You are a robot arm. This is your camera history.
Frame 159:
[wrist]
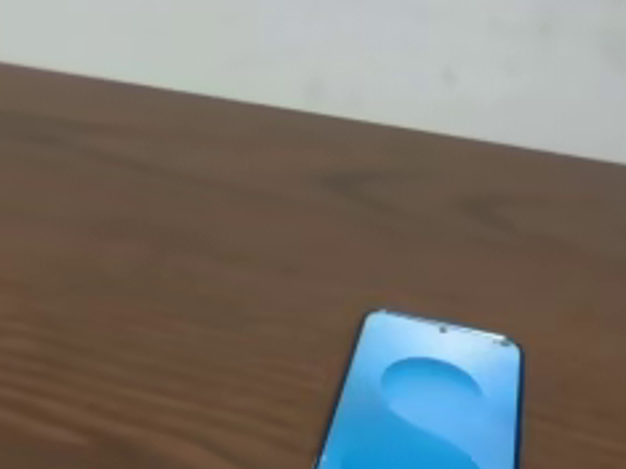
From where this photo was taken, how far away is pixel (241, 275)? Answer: 43.7 cm
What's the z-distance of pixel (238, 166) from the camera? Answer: 53.9 cm
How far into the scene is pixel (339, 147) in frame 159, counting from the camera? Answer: 57.9 cm
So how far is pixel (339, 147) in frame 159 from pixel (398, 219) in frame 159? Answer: 9.3 cm
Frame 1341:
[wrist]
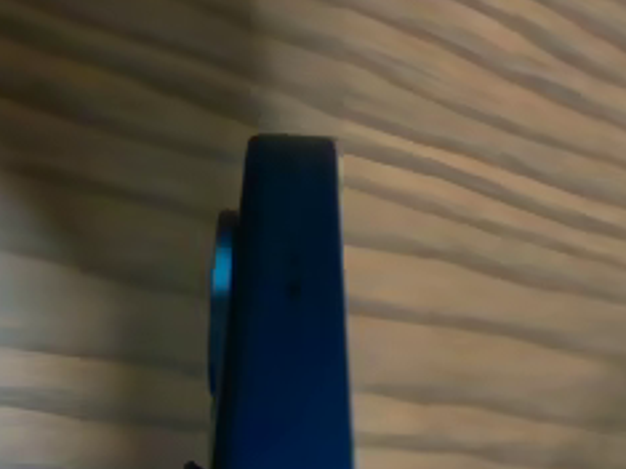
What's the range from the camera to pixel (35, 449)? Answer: 12.3 cm
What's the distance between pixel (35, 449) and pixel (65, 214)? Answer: 3.8 cm
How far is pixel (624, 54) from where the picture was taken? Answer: 15.5 cm
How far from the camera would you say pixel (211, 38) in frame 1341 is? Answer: 10.7 cm
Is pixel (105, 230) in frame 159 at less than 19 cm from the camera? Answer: No
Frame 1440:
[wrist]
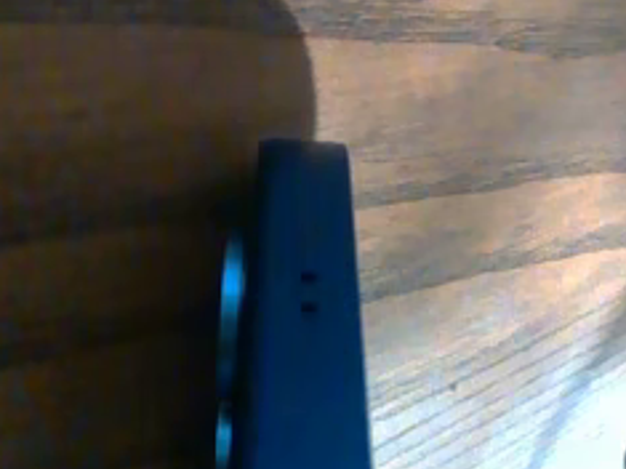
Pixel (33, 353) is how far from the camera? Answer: 7.0 cm
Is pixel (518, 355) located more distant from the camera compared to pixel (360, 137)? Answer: Yes
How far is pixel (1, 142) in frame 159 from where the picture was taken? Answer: 52.8 cm
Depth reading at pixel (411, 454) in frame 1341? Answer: 18.0 cm
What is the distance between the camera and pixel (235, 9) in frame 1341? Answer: 10.6 cm
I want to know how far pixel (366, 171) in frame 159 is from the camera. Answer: 55.2 cm
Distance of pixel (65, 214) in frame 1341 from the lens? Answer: 10.7 cm
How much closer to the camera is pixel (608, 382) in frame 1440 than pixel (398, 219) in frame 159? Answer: 31.6 cm
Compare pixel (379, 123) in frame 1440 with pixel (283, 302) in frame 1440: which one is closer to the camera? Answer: Pixel (283, 302) in frame 1440
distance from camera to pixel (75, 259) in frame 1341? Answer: 11.1 cm
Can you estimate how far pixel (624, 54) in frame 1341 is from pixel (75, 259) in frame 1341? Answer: 10.2 cm
